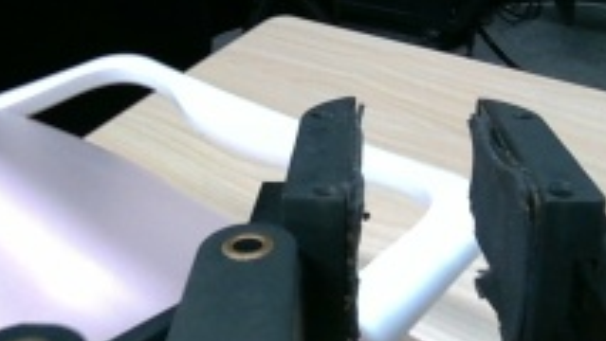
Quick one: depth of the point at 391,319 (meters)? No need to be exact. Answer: 0.11
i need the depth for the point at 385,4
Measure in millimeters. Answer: 1801
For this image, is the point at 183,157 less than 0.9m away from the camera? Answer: Yes.
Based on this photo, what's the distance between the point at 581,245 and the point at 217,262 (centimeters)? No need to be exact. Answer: 4
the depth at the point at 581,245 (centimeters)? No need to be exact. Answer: 7
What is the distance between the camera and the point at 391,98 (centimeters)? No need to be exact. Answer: 59
